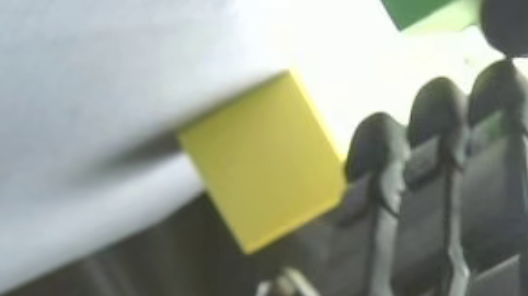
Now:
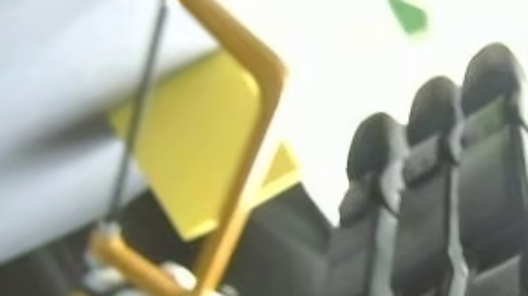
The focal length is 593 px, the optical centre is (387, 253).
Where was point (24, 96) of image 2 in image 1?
[113, 119]
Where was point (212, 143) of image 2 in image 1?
[273, 160]
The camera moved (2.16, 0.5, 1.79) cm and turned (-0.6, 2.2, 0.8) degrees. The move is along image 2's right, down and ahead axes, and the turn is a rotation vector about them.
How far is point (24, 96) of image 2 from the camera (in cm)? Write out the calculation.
Same point in image 1: (113, 119)
Lens distortion: small
Corrected for the turn = (113, 119) rotated by (0.6, -2.2, -0.8) degrees = (82, 114)
Parallax in x = 82 - 24 = 58 px
Pixels from centre = 82 - 387 = -305 px
Depth = (focal length × move right - pixels from centre × move ahead) / parallax = (593 × 2.16 - (-305) × 1.79) / 58 = (1280.88 - (-545.95)) / 58 = 1826.83 / 58 = 31.5 cm
